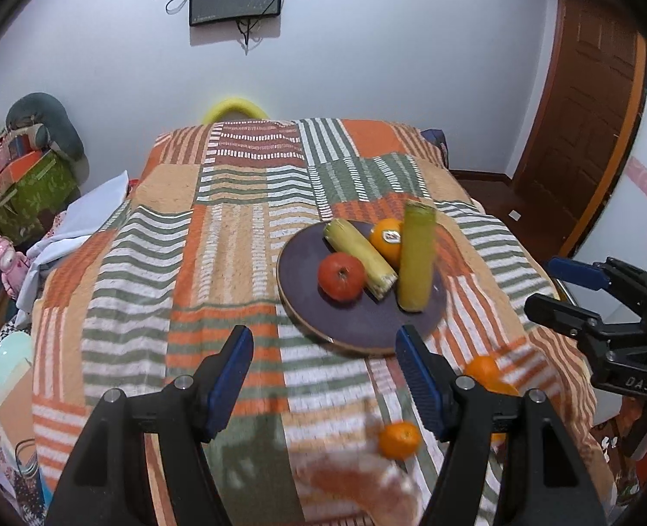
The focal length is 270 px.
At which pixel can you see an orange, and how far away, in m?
(388, 244), 0.283 m

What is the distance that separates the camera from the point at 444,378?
0.077 metres

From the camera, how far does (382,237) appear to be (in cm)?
28.8

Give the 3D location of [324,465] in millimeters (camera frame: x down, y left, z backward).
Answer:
(153, 0, -157)

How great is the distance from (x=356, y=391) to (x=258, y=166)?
40.7 centimetres

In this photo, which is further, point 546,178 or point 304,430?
point 546,178

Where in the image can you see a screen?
[235, 2]

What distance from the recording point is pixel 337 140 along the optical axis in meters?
0.531

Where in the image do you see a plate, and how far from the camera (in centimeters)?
(299, 311), 24.3 centimeters

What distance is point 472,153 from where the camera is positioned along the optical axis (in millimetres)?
1603

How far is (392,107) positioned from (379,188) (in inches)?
44.81

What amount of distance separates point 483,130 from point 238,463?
6.851ft

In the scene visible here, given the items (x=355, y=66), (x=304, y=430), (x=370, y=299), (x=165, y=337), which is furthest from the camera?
(x=355, y=66)

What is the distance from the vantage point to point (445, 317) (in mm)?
272

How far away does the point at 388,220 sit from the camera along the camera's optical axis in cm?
29.7

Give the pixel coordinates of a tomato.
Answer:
(341,276)

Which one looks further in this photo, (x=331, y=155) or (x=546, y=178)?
(x=546, y=178)

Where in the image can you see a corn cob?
(360, 256)

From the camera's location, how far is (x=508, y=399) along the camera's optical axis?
2.47 inches

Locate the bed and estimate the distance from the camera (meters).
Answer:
[238, 224], 0.361 meters

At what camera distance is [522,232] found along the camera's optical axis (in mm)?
1388

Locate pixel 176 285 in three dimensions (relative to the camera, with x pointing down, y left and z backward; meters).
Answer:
(0.025, 0.164, -0.263)

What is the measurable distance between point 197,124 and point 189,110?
0.089 metres
